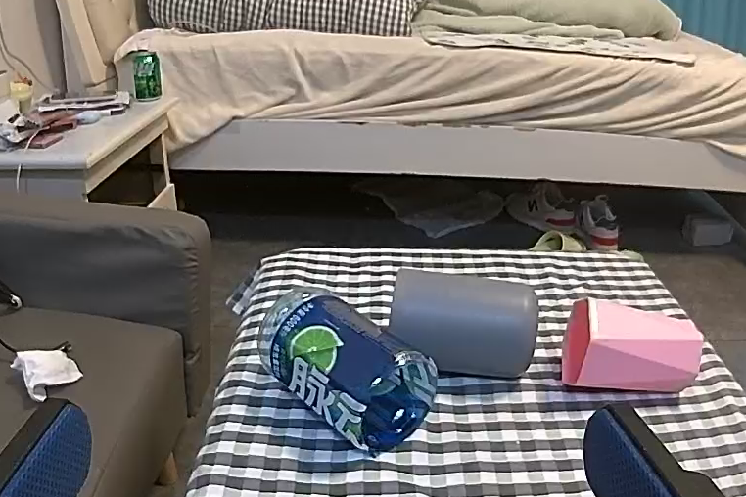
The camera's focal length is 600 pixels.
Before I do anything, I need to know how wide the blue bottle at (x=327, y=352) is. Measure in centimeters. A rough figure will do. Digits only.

7

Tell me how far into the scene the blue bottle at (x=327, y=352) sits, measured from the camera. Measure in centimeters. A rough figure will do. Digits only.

36

